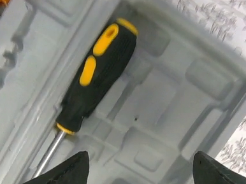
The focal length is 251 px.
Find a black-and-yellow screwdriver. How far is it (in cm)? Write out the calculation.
Location: (94, 75)
Edge pixels: (67, 90), (94, 108)
Apparent span = √((94 - 67)² + (108 - 90)²) = 32 px
Real span ≈ 2.2 cm
Distance from the camera = focal length · real span / apparent span = 251 · 2.2 / 32 = 17.3 cm
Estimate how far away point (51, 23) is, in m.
0.174
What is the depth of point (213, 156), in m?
0.192
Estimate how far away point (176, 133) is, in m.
0.192
